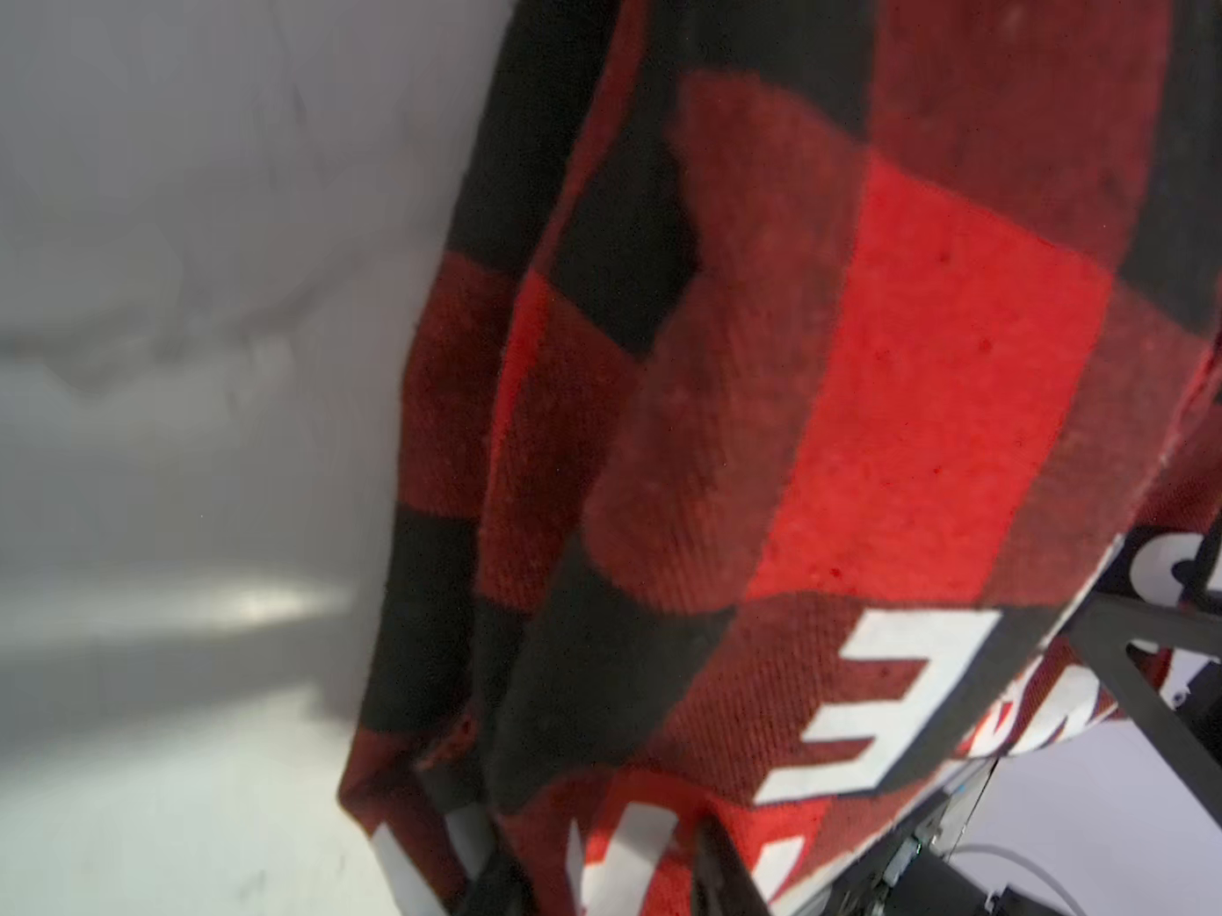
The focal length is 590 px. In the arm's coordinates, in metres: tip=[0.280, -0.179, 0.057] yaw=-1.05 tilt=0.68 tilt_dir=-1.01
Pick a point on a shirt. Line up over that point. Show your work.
Shirt: at (841, 409)
Going straight down, the gripper lands at: (618, 859)
Gap right in the image ≈ 0.016 m
Gap up in the image ≈ 0.069 m
Image right, in the arm's axes = (cos(yaw), sin(yaw)) = (cos(-1.05), sin(-1.05)) = (0.498, -0.867)
Image up, in the arm's axes = (-sin(yaw), cos(yaw)) = (0.867, 0.498)
Move = gap right * image right + gap up * image up = 0.016 * (0.498, -0.867) + 0.069 * (0.867, 0.498) = (0.068, 0.020) m
New position = tip + move = (0.280, -0.179) + (0.068, 0.020) = (0.348, -0.159) m
Distance to move = sqrt(0.068^2 + 0.020^2) = 0.071 m
Lined up to begin with (within 0.02 m)? 0.071 >= 0.02, so no
